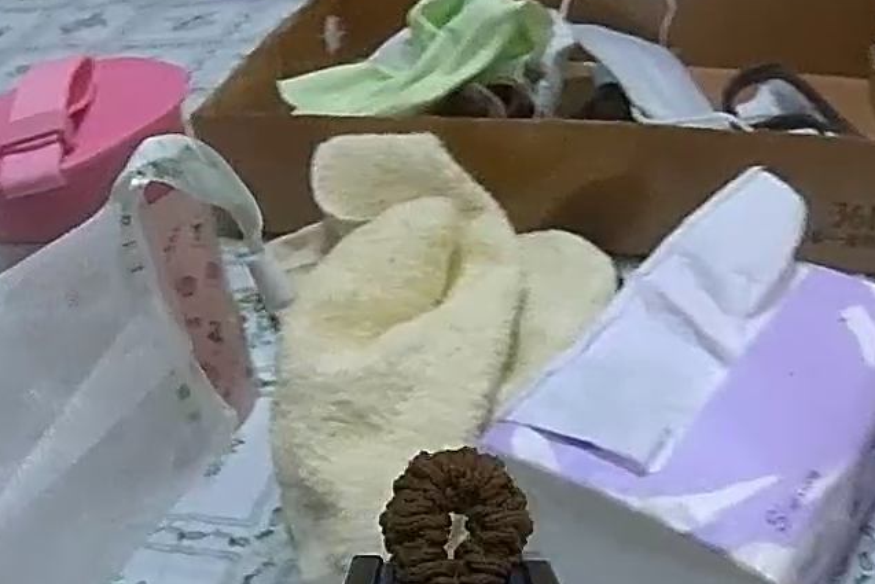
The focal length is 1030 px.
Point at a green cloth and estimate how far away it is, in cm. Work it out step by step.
Position in the image: (470, 30)
Endpoints: (282, 95), (543, 4)
Span in pixels = sqrt((543 - 282)**2 + (95 - 4)**2) = 276 px
Actual span ~ 14.2 cm
Distance from the camera = focal length * actual span / span in pixels = 1030 * 14.2 / 276 = 53.0 cm
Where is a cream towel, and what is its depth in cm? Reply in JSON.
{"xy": [418, 315], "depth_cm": 37.0}
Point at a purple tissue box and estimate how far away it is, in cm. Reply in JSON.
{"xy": [738, 532], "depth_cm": 24.5}
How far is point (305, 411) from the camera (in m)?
0.332
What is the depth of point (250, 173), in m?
0.474
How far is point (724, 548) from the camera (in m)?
0.243
